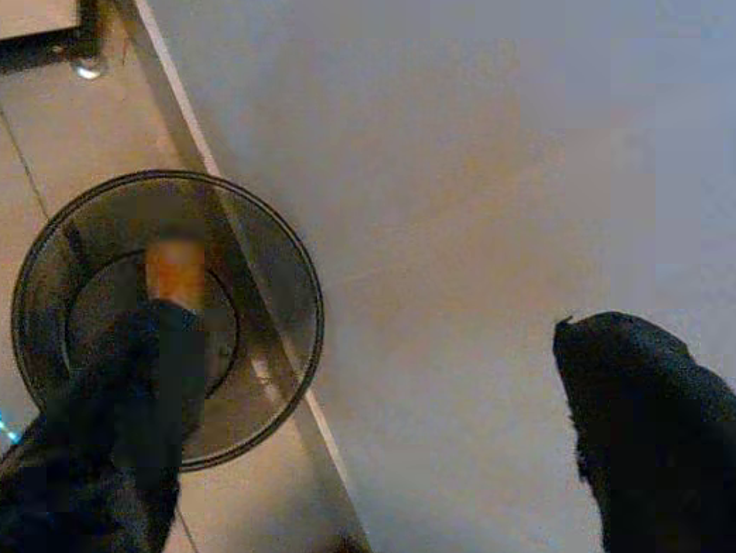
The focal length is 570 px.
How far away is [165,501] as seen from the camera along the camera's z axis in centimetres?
7.5

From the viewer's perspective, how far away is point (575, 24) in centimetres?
22.5

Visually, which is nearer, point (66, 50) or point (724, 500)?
point (724, 500)

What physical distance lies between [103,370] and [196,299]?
0.632 m

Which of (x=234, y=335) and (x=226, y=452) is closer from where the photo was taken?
(x=226, y=452)

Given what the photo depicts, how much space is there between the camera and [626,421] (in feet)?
0.272

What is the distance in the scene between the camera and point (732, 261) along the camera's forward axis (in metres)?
0.211

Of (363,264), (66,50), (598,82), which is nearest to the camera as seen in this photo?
(598,82)

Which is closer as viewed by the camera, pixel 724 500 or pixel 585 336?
pixel 724 500

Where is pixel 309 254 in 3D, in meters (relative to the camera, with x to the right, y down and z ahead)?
(-0.055, -0.021, 0.537)

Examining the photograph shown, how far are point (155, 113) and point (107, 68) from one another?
80 mm

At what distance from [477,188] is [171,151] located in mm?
525

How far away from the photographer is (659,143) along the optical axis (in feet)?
0.710

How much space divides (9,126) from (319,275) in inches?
16.57

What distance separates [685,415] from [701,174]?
167mm

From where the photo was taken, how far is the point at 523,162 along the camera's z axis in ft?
0.895

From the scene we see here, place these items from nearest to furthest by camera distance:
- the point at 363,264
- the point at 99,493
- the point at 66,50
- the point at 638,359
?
the point at 99,493 → the point at 638,359 → the point at 363,264 → the point at 66,50

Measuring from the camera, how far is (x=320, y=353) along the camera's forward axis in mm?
577

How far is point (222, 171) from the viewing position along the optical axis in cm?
63.3

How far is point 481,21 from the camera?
0.861 feet

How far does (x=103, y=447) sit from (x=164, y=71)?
2.234 feet

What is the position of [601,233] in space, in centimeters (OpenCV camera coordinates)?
(10.0, -1.9, 25.1)

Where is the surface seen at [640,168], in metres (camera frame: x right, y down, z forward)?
(0.105, -0.042, 0.225)
